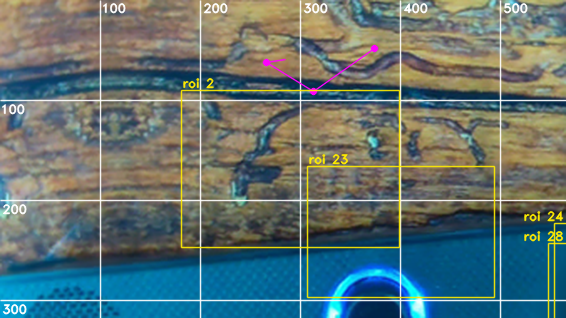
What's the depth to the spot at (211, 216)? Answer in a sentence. From where the picture was taken, the spot at (211, 216) is about 0.345 m away.
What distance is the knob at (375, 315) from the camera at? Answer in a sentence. Judging by eye, the knob at (375, 315) is 0.277 m from the camera.
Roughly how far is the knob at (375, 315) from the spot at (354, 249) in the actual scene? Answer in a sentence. The distance separating the knob at (375, 315) and the spot at (354, 249) is roughly 0.025 m.
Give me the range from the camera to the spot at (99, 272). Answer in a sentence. The camera sees the spot at (99, 272) at a depth of 0.295 m.
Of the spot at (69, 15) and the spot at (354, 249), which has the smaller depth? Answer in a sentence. In the depth comparison of the spot at (69, 15) and the spot at (354, 249), the closer one is the spot at (354, 249).
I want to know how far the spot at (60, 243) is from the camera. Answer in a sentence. The z-distance from the camera to the spot at (60, 243) is 0.358 m.
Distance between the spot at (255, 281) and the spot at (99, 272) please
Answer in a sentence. The Euclidean distance from the spot at (255, 281) to the spot at (99, 272) measures 0.058 m.
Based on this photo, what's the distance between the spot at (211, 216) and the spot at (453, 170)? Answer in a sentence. A string stretched from the spot at (211, 216) to the spot at (453, 170) would measure 0.109 m.
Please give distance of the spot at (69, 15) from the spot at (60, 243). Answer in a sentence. The estimated distance from the spot at (60, 243) to the spot at (69, 15) is 0.101 m.
